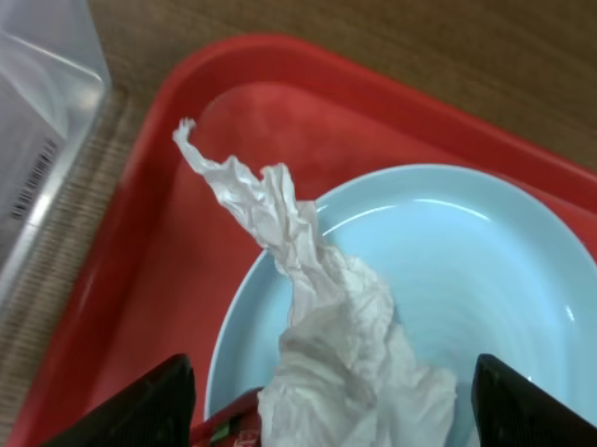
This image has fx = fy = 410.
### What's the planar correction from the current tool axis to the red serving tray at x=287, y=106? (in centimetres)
You'd move 2.1 cm left and 4.1 cm up.

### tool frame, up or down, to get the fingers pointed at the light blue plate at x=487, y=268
It's down.

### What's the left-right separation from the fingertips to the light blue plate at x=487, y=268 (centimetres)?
Close to 7.1 cm right.

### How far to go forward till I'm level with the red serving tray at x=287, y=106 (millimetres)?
About 117 mm.

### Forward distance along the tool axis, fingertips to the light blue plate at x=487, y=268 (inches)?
Looks like 3.7 in.

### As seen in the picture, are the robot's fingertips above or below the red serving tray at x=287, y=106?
In the picture, the robot's fingertips are below the red serving tray at x=287, y=106.

